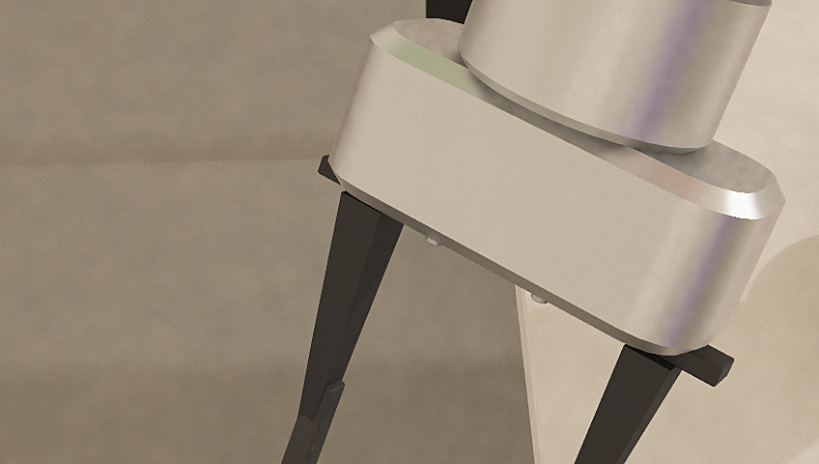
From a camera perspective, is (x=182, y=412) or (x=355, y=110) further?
(x=182, y=412)

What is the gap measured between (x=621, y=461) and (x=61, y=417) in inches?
52.10

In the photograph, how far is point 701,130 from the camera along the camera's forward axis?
36.2cm

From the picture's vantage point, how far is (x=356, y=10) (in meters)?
2.055

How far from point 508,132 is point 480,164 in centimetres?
1.2

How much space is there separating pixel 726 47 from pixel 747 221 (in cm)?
4.3

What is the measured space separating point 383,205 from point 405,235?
1408mm

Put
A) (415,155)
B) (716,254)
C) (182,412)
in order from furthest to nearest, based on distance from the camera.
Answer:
(182,412) → (415,155) → (716,254)

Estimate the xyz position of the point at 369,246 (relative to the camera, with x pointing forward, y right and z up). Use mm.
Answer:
(415, -12, -4)

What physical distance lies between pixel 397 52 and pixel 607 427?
117 millimetres

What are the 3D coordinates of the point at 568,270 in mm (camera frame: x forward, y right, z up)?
(364, 41, -10)

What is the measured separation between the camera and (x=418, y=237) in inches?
70.68

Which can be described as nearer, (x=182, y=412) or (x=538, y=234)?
(x=538, y=234)

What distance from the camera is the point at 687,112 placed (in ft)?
1.163

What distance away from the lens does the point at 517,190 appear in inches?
14.46

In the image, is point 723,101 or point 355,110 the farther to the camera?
point 355,110

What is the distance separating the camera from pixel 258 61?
198.8 centimetres

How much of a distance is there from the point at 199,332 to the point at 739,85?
922 millimetres

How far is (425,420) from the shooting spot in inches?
64.12

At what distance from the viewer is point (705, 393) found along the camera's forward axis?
792mm

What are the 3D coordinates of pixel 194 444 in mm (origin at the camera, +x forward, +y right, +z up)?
(1608, -244, -240)

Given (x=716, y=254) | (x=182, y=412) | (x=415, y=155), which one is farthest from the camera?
(x=182, y=412)

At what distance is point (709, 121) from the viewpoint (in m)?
0.363
